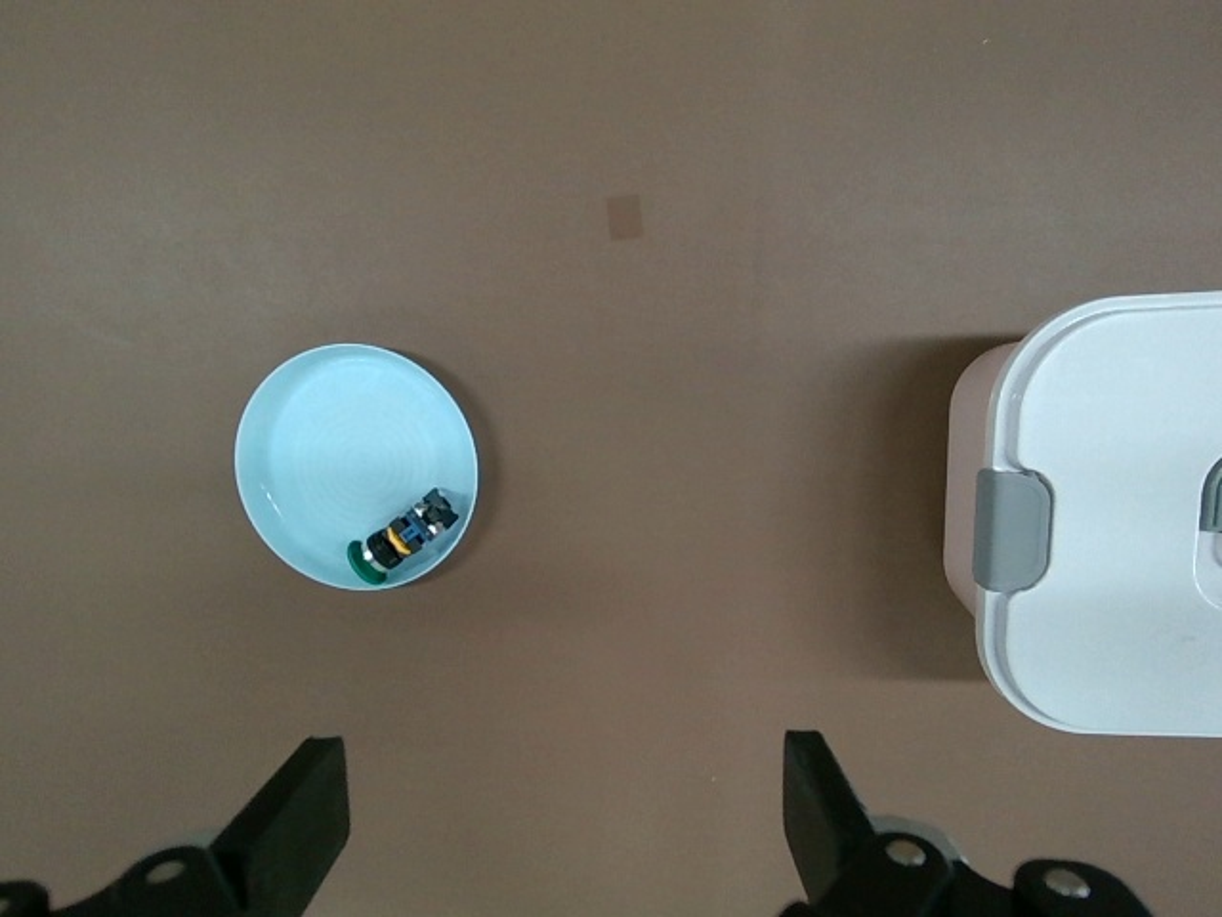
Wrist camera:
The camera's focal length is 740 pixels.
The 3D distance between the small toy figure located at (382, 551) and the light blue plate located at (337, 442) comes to 9.2 centimetres.
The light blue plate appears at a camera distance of 55.4 centimetres.
